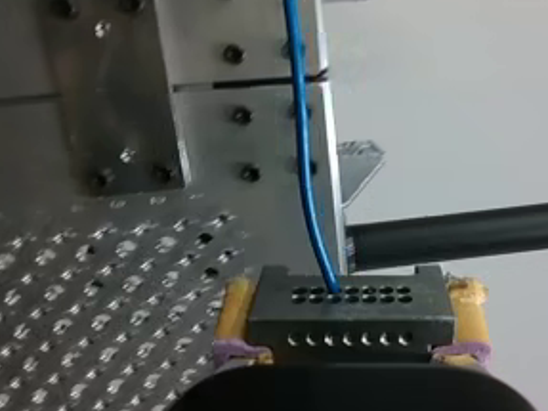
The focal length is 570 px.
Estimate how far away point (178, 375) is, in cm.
32.5
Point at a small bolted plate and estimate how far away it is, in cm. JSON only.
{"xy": [98, 18], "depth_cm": 26.5}
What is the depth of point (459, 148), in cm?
34.4
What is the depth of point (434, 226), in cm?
35.8
